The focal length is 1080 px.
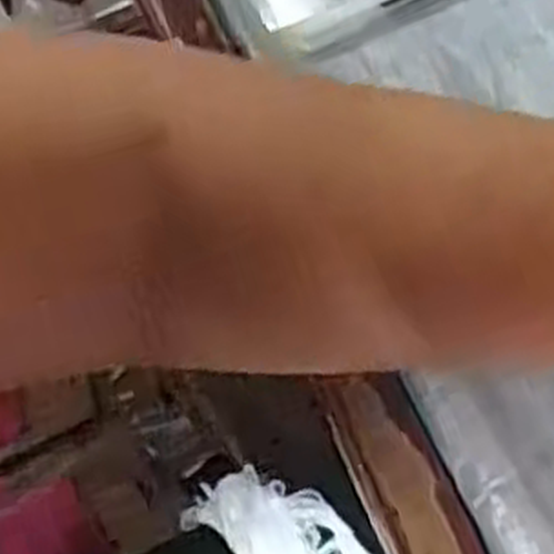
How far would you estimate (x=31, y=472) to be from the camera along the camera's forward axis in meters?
0.865

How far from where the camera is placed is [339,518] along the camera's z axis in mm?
478

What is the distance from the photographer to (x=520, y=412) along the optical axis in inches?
12.12

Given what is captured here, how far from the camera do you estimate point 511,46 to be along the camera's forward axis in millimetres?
370

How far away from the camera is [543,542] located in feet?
0.952

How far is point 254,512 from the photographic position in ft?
1.618

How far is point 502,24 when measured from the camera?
0.375 metres

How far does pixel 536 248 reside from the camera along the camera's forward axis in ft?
0.810

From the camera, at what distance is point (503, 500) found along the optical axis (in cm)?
29.3
